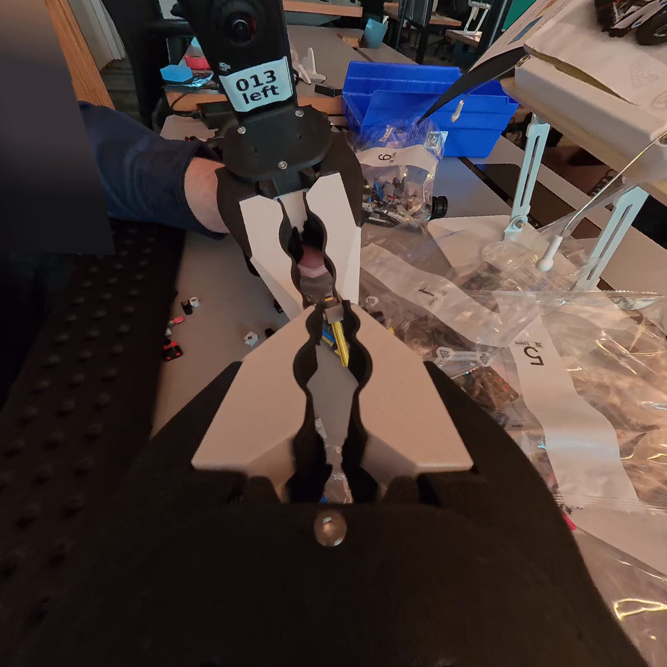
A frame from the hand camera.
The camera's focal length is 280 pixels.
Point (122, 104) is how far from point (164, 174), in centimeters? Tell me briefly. The distance is about 351.6 cm.
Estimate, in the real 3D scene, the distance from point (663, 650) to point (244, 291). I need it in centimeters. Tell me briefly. Close to 38.4 cm.
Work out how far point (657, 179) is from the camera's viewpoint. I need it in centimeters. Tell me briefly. Looks like 17.7 cm.
